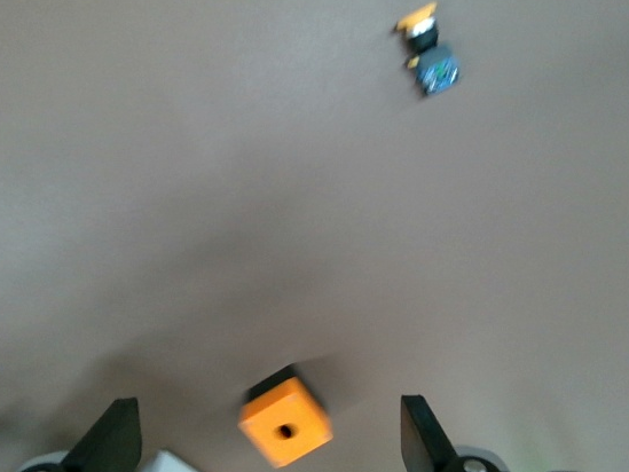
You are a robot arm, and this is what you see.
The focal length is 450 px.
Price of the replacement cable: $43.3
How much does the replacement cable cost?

$43.3

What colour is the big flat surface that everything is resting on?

The surface is a plain grey.

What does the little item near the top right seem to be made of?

Probably plastic

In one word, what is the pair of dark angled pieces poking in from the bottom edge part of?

Gripper

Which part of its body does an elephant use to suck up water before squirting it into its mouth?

Its trunk

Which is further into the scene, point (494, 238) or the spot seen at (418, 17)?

point (494, 238)

